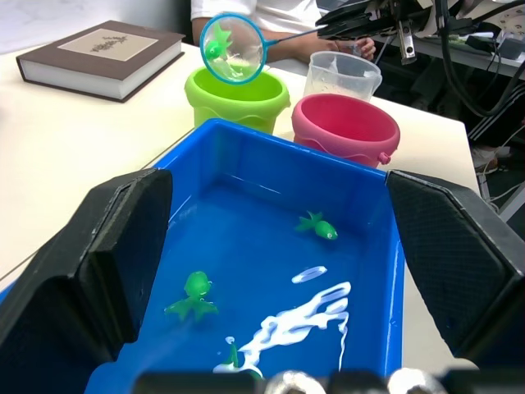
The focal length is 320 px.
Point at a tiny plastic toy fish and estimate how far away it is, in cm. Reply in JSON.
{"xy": [216, 48], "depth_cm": 34.3}
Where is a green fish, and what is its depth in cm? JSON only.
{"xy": [325, 230], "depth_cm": 29.4}
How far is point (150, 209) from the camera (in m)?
0.07
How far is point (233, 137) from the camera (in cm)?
30.0
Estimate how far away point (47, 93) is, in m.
0.48
